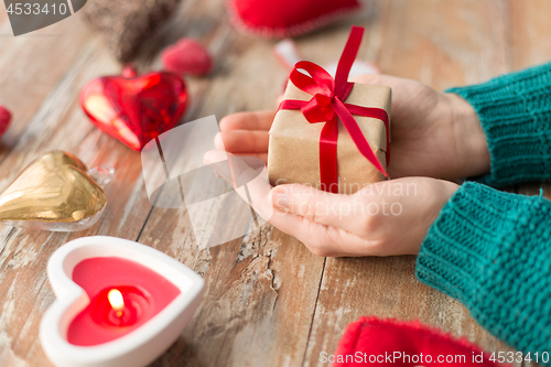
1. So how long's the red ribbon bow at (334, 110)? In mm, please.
Best guess, 97mm.
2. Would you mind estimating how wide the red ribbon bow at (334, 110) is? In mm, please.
Best guess: 60mm.
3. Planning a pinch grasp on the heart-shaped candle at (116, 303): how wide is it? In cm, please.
Somewhere near 8.7cm.
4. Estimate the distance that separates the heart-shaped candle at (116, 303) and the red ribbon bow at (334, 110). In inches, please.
Estimated: 6.4in.
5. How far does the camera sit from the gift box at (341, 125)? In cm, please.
Its depth is about 37.5cm.
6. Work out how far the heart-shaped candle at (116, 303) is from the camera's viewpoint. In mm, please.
Roughly 334mm.
